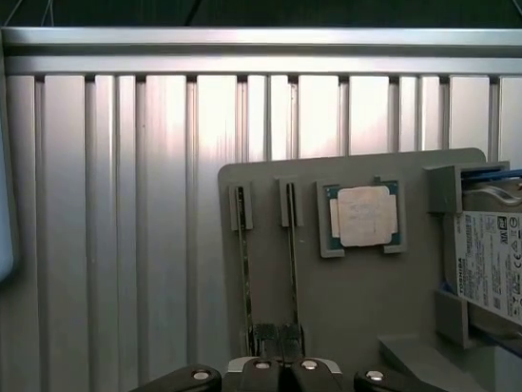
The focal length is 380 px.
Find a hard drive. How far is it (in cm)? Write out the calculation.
Location: (504, 267)
Endpoints: (501, 180), (501, 344)
Size in pixels = 344 - 180 = 164 px
Physical size: about 9.9 cm
Depth = focal length * physical size / size in pixels = 380 * 9.9 / 164 = 22.9 cm
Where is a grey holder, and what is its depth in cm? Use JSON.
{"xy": [356, 306], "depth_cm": 28.8}
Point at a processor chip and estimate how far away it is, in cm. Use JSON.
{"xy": [364, 217], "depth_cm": 27.4}
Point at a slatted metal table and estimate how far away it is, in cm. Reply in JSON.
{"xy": [137, 221], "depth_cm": 29.5}
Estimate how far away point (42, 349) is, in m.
0.296
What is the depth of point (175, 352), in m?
0.296
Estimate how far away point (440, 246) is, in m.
0.288
